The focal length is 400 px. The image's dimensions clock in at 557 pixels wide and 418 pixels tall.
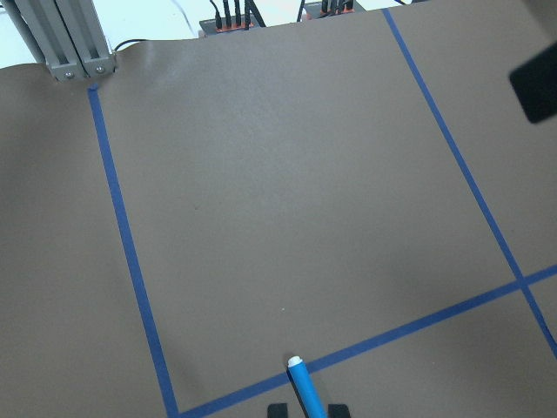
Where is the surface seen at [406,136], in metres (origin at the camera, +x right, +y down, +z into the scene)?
(0.157, -0.092, 0.499)

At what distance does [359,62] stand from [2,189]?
0.437 meters

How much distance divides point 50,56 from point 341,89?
1.076ft

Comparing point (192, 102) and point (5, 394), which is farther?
point (192, 102)

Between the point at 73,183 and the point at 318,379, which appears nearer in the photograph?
the point at 318,379

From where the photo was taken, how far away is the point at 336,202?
1.493ft

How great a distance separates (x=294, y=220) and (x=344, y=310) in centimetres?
10.7

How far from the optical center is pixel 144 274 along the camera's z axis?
1.302ft

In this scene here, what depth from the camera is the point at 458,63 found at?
0.553 meters

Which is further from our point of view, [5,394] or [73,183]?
[73,183]

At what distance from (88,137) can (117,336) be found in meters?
0.213

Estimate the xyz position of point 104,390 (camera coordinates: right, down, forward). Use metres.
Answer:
(-0.155, 0.160, 0.358)

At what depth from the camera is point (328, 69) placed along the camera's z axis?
1.693ft

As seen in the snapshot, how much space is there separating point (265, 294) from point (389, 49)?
369mm

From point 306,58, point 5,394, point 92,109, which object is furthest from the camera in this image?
point 306,58

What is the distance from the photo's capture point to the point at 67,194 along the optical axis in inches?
16.23

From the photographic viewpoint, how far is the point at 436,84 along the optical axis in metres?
0.534

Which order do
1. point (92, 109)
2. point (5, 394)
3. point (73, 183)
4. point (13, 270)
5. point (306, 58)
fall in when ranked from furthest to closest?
point (306, 58), point (92, 109), point (73, 183), point (13, 270), point (5, 394)

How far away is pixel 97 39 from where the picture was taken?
0.417 meters

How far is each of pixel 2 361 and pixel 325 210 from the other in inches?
13.34

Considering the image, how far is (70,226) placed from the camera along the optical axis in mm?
402

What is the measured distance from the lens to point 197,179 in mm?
439

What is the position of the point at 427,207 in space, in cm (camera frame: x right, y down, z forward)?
(17.4, -0.3, 47.0)
